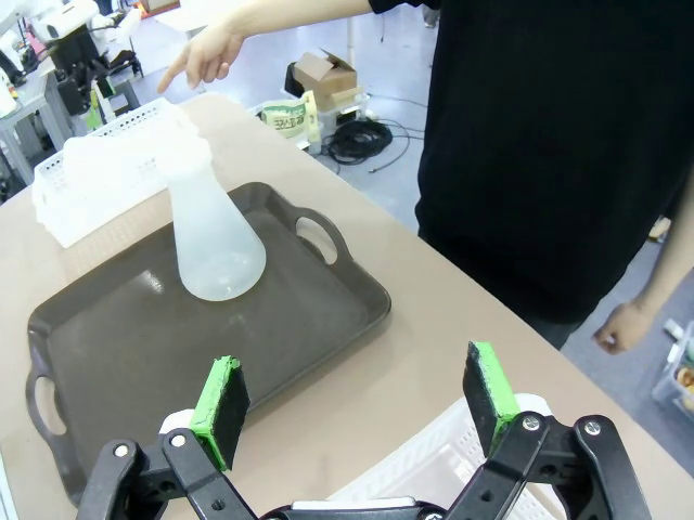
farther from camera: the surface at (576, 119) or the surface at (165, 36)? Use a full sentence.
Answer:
Out of the surface at (576, 119) and the surface at (165, 36), the one further from the camera is the surface at (165, 36).
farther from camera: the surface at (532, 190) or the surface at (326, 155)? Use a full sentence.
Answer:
Out of the surface at (532, 190) and the surface at (326, 155), the one further from the camera is the surface at (326, 155).
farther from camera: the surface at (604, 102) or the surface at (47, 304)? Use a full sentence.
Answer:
Out of the surface at (604, 102) and the surface at (47, 304), the one further from the camera is the surface at (47, 304).
